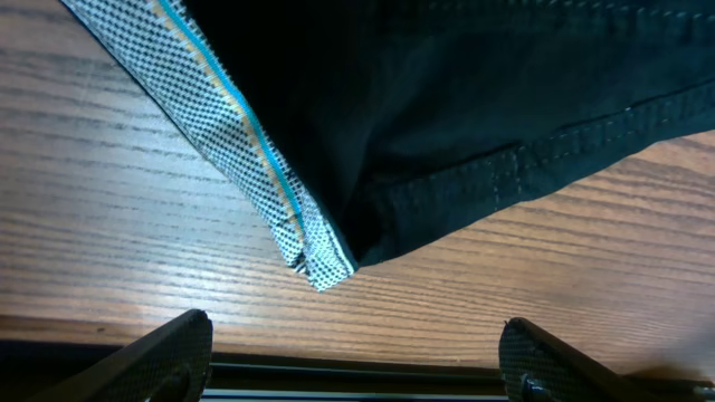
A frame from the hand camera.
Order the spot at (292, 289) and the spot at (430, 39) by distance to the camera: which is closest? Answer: Closer: the spot at (430, 39)
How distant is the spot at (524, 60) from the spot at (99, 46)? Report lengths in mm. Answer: Around 116 mm.
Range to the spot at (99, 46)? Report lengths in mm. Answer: Roughly 89 mm from the viewpoint.
